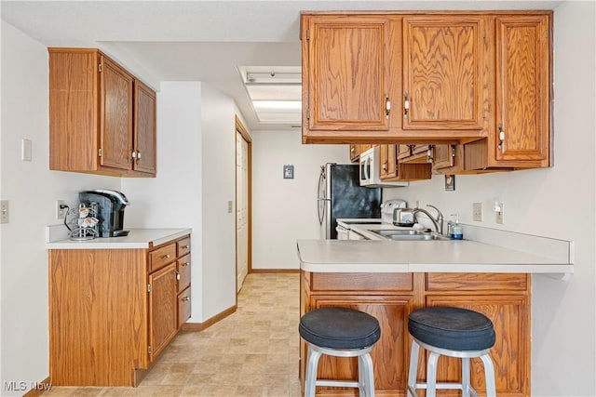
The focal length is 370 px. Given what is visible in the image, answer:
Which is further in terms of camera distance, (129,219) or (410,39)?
(129,219)

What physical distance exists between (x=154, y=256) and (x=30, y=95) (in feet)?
3.80

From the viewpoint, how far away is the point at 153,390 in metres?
2.19

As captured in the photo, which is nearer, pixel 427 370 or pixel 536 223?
pixel 427 370

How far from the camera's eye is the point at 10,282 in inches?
75.5

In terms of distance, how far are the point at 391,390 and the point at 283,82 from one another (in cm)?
261

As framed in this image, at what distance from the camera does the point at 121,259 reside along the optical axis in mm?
2225

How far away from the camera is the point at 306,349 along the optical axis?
1.86 m

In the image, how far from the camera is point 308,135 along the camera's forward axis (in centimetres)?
179

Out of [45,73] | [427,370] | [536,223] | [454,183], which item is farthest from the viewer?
[454,183]

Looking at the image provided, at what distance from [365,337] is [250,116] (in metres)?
3.62

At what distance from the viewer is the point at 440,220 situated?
3.03 meters

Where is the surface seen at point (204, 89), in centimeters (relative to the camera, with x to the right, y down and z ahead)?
(-82, -96, 323)

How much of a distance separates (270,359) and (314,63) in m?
1.99

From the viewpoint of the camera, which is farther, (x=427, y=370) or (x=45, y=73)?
(x=45, y=73)

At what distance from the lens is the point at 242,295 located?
14.3 feet

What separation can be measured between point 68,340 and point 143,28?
1.85 meters

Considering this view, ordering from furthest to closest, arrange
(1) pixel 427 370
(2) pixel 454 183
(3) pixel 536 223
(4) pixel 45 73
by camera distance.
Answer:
(2) pixel 454 183 → (4) pixel 45 73 → (3) pixel 536 223 → (1) pixel 427 370

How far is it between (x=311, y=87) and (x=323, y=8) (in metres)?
0.37

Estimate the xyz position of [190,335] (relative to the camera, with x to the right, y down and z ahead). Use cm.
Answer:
(-90, 115, 308)

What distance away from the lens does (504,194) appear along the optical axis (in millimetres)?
2139

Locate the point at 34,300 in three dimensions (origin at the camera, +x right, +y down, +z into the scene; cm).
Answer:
(-149, 58, 209)

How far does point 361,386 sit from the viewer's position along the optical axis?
5.68 feet
